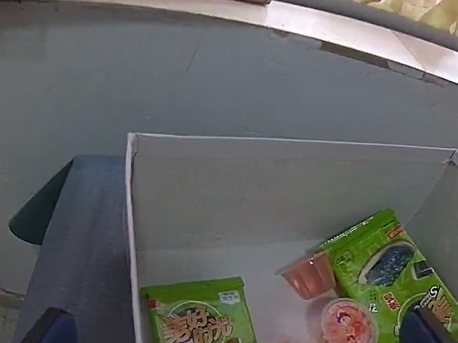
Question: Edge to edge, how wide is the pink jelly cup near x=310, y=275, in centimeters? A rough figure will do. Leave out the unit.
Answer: 4

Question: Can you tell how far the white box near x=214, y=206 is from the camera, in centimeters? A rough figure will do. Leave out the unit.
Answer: 29

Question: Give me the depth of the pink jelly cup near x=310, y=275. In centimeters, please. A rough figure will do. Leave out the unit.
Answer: 31

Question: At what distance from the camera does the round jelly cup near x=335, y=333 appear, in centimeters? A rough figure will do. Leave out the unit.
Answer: 27

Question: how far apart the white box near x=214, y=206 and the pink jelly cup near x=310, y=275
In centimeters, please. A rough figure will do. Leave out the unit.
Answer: 10

